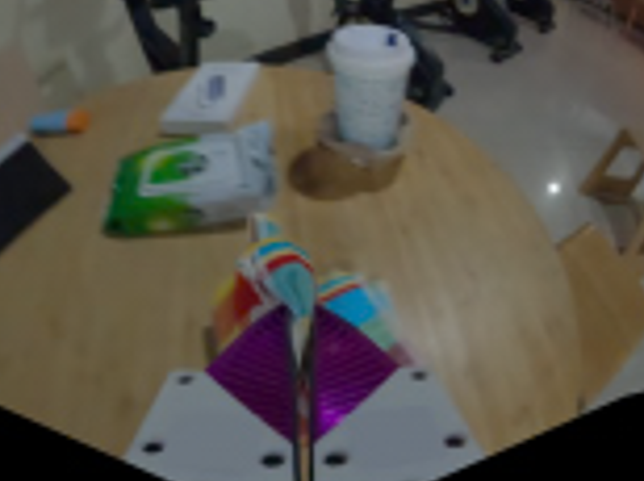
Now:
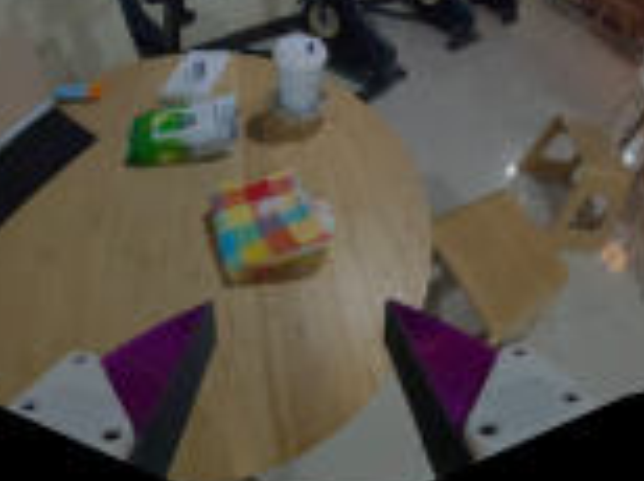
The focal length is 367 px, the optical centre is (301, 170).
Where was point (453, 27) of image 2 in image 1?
[495, 38]
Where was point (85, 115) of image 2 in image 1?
[63, 153]
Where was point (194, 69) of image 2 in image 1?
[209, 86]
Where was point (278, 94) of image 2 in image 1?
[336, 118]
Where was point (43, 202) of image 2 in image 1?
out of view
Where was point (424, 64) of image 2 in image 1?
[469, 79]
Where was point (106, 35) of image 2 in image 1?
[120, 57]
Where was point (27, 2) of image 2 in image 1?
[30, 21]
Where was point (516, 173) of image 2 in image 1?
[578, 196]
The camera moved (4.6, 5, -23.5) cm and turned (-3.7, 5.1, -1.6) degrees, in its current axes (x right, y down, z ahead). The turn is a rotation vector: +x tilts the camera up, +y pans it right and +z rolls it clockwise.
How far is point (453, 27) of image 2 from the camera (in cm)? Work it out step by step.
Match in image 1: (495, 38)
Lens distortion: too large to triangulate
Estimated depth ≈ 274.3 cm
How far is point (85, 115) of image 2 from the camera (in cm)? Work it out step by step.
Match in image 1: (63, 153)
Lens distortion: too large to triangulate
Estimated depth ≈ 69.5 cm
